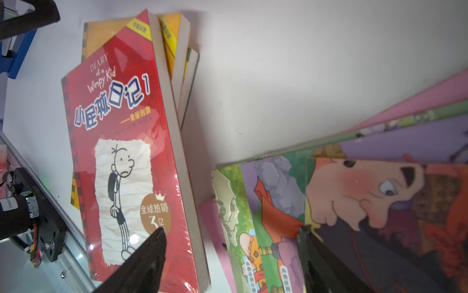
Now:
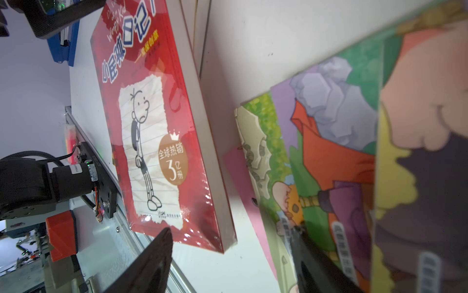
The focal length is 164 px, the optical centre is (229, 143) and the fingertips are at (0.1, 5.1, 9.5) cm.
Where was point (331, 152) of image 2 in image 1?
[279, 217]
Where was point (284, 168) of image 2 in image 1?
[248, 222]
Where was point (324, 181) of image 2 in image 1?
[275, 237]
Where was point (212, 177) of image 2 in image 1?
[194, 234]
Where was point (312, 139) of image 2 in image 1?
[268, 206]
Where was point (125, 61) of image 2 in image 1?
[109, 117]
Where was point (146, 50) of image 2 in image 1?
[136, 117]
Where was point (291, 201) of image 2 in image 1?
[253, 248]
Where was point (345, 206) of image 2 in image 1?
[288, 255]
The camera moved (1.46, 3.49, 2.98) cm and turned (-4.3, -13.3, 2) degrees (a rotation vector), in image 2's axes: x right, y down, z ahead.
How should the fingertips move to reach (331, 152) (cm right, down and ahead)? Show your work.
In image 1: (279, 217)
Lens distortion: small, but non-square pixels can throw off triangulation
Depth ≈ 8.0 cm
Right of the camera = (x - centre x) × depth / focal length = (331 - 229) × 8.0 / 164 = 5.0 cm
Down from the camera = (y - centre y) × depth / focal length = (152 - 143) × 8.0 / 164 = 0.4 cm
Offset = (right, down, depth) - fingertips = (5.0, 0.4, 8.0) - (0.1, 5.1, 9.5) = (4.9, -4.7, -1.5) cm
If I closed now, would that point be between the fingertips? no
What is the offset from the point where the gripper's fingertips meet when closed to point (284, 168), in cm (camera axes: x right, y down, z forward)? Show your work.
In image 1: (248, 222)
Lens distortion: small, but non-square pixels can throw off triangulation
Depth ≈ 9.7 cm
Right of the camera = (x - centre x) × depth / focal length = (284 - 229) × 9.7 / 164 = 3.3 cm
Down from the camera = (y - centre y) × depth / focal length = (168 - 143) × 9.7 / 164 = 1.5 cm
Offset = (right, down, depth) - fingertips = (3.3, 1.5, 9.7) - (0.1, 5.1, 9.5) = (3.2, -3.6, 0.2) cm
If I closed now, would that point be between the fingertips? no
